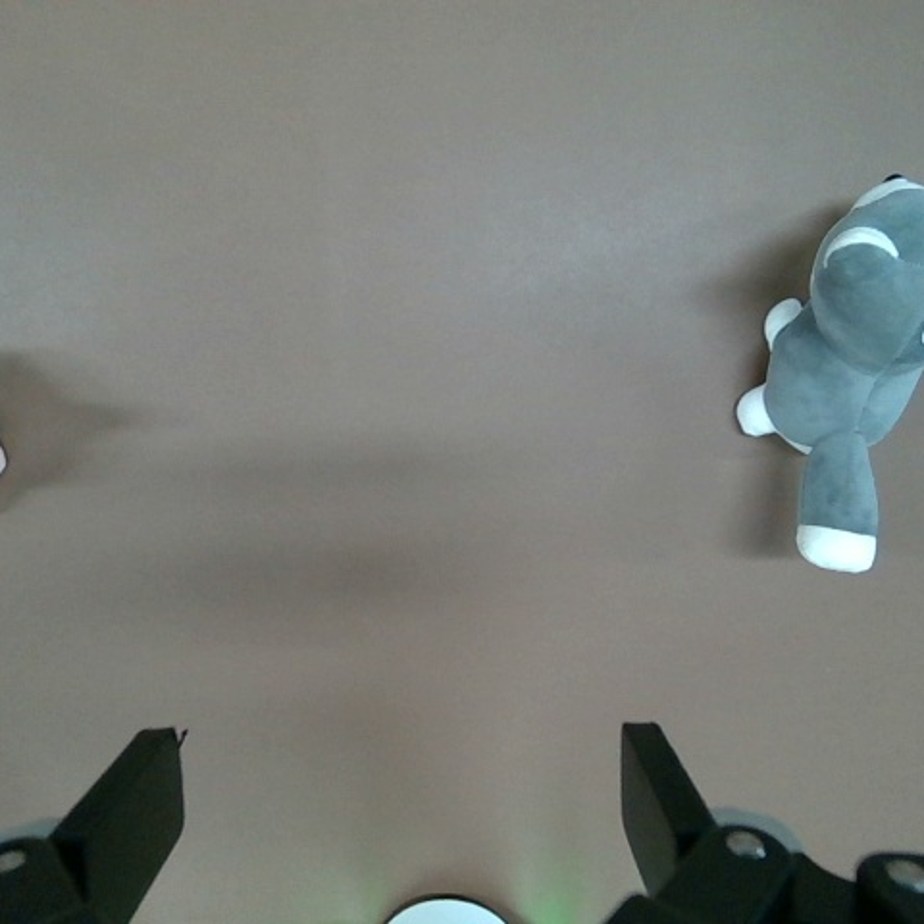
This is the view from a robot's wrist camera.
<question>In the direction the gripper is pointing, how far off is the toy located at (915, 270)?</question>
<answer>30.3 cm or so.</answer>
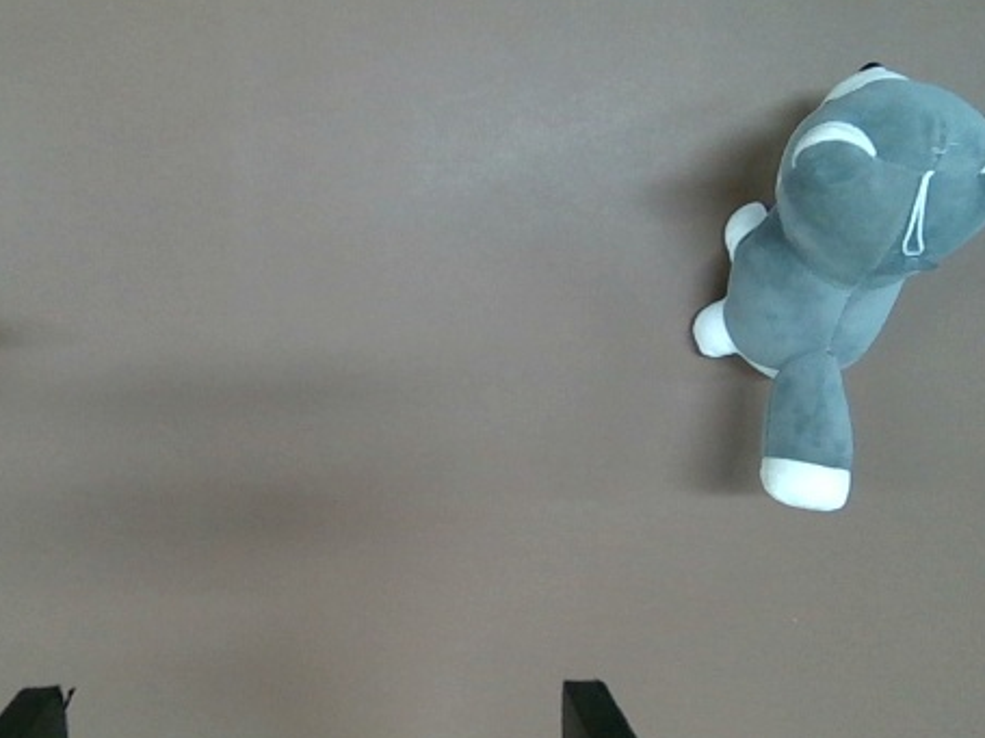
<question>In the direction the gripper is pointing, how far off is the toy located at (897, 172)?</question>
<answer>30.2 cm or so.</answer>
